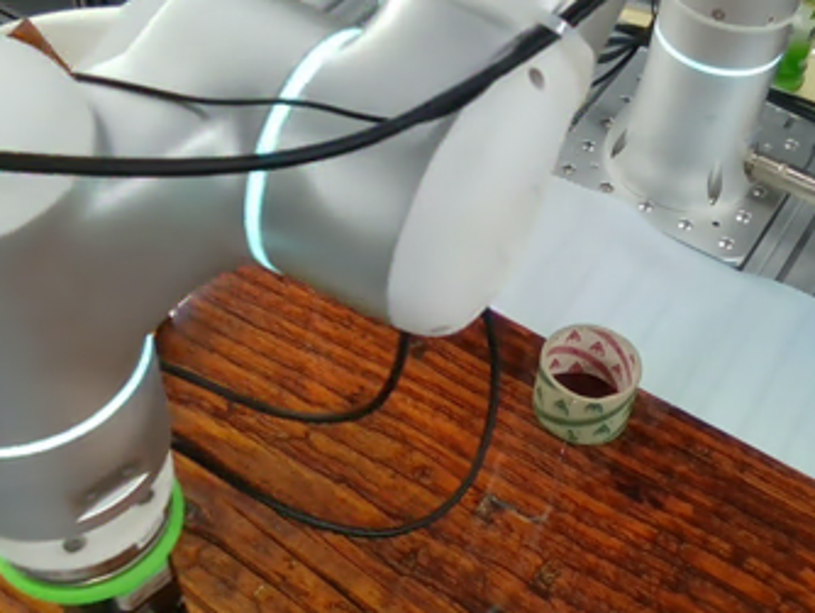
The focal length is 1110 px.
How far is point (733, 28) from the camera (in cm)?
98.0
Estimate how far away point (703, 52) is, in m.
1.01
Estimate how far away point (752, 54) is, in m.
1.00
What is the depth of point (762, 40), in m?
0.99
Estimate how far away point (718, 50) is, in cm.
100.0
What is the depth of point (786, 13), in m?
0.98
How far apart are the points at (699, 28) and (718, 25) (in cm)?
1.9
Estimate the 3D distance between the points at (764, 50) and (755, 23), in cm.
3.7
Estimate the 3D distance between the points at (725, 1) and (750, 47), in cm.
5.4
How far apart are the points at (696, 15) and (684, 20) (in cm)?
1.6
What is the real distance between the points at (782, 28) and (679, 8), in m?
0.09
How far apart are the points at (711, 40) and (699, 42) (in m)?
0.01
